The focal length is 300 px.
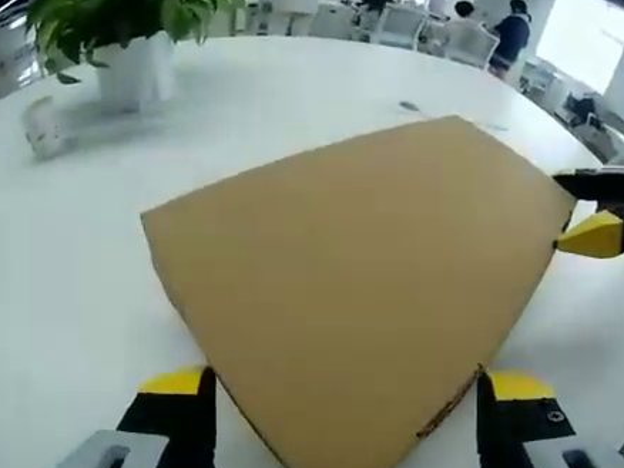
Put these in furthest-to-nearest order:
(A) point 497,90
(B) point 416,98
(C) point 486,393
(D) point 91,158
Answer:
(A) point 497,90, (B) point 416,98, (D) point 91,158, (C) point 486,393

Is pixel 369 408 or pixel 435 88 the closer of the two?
pixel 369 408

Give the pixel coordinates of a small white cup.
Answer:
(47, 128)

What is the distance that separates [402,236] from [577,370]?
23.9 centimetres

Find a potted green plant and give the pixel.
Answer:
(137,3)

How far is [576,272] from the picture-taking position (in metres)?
0.261

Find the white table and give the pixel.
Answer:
[16,316]

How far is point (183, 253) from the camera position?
125 mm

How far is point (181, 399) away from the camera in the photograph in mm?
85

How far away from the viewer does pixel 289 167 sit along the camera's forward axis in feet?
0.562

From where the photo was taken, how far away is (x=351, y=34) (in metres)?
2.632

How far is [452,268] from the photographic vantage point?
0.433 ft

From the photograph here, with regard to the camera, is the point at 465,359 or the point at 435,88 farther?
the point at 435,88

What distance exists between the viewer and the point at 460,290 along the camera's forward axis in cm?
12.3

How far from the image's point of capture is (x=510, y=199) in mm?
175

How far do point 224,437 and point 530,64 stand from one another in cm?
527.2

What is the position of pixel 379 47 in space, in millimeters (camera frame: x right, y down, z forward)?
(213, -641, 873)

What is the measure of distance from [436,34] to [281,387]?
3.738 meters

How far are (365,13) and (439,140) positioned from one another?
3.069 m

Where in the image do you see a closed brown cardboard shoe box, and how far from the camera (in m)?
(351, 280), 0.123 m

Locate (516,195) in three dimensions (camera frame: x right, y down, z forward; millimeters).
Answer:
(144, -30, 179)
